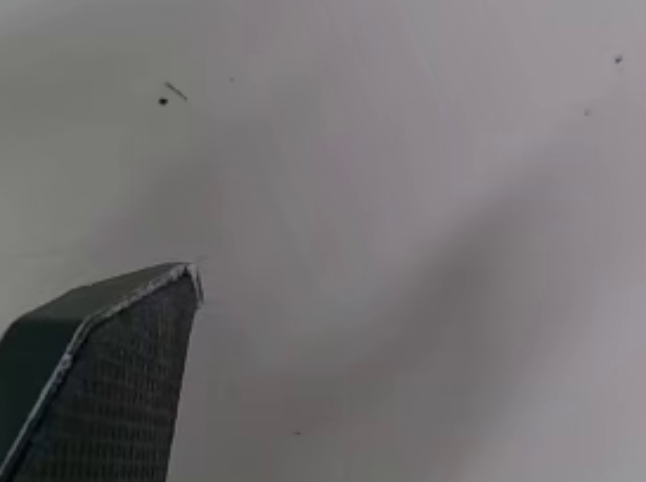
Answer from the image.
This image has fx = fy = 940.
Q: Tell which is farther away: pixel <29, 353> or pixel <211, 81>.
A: Pixel <211, 81>
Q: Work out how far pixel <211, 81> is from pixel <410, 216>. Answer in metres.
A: 0.052 metres
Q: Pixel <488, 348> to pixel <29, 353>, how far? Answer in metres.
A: 0.138 metres
